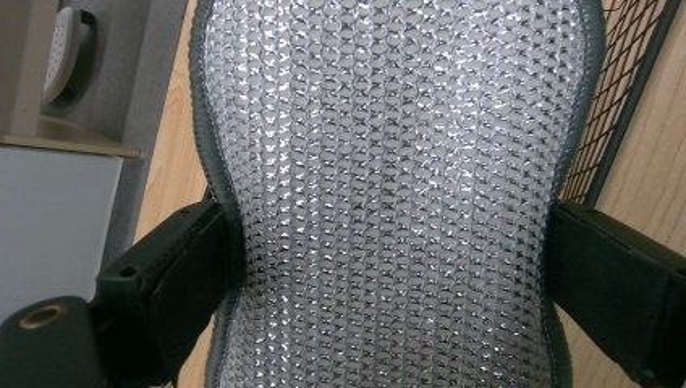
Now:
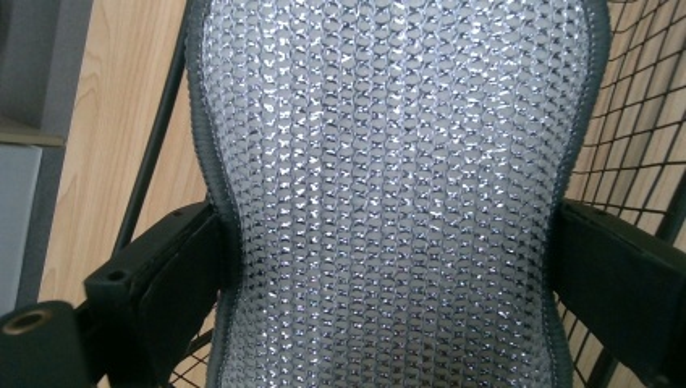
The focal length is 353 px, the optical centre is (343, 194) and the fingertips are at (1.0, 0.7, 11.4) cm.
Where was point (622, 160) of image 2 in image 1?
[603, 156]
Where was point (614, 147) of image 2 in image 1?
[599, 144]
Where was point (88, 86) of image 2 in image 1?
[174, 96]
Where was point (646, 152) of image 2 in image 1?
[621, 142]
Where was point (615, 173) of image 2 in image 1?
[595, 171]
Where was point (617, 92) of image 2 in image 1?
[608, 96]
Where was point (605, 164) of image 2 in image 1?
[590, 161]
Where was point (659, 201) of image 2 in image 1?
[623, 200]
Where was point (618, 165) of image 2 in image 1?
[599, 161]
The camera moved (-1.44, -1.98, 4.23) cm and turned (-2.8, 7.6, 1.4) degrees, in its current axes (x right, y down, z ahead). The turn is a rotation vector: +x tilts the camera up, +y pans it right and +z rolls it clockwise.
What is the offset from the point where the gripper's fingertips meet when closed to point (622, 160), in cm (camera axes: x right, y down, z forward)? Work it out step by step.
Match in image 1: (603, 156)
Lens distortion: small
Corrected for the turn = (603, 156) rotated by (2.8, -7.6, -1.4) degrees = (537, 137)
Disparity in x = 537 - 622 = -85 px
Pixels from centre = 537 - 343 = 194 px
Depth = (focal length · move right - pixels from centre · move ahead) / disparity = (353 · (-1.44) - 194 · 4.23) / (-85) = (-508.32 - 820.62) / (-85) = -1328.94 / (-85) = 15.6 cm
Right of the camera ≈ 12.5 cm
Down from the camera ≈ -1.5 cm
Offset = (right, down, depth) - fingertips = (12.5, -1.5, 15.6) - (1.0, 0.7, 11.4) = (11.5, -2.2, 4.2) cm
Between the fingers? no
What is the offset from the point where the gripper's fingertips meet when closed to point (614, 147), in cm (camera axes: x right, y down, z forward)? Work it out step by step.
Match in image 1: (599, 144)
Lens distortion: small
Corrected for the turn = (599, 144) rotated by (2.8, -7.6, -1.4) degrees = (534, 126)
Disparity in x = 534 - 614 = -80 px
Pixels from centre = 534 - 343 = 191 px
Depth = (focal length · move right - pixels from centre · move ahead) / disparity = (353 · (-1.44) - 191 · 4.23) / (-80) = (-508.32 - 807.93) / (-80) = -1316.25 / (-80) = 16.5 cm
Right of the camera = (x - centre x) · depth / focal length = (614 - 343) · 16.5 / 353 = 12.7 cm
Down from the camera = (y - centre y) · depth / focal length = (147 - 194) · 16.5 / 353 = -2.2 cm
Offset = (right, down, depth) - fingertips = (12.7, -2.2, 16.5) - (1.0, 0.7, 11.4) = (11.7, -2.9, 5.1) cm
Between the fingers? no
